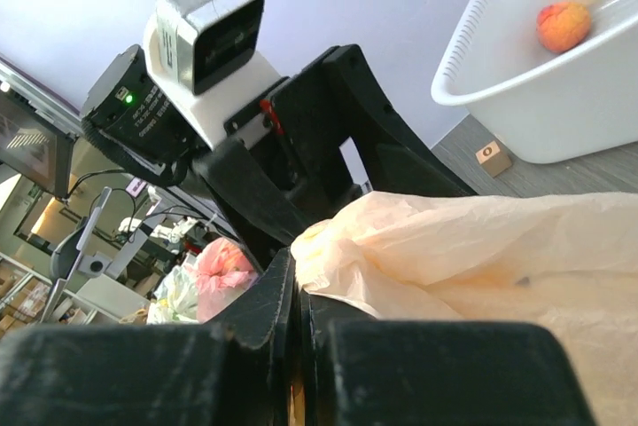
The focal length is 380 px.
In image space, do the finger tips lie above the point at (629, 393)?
Yes
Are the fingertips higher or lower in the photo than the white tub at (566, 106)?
Lower
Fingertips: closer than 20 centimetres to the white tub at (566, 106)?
No
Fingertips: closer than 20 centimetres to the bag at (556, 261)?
Yes
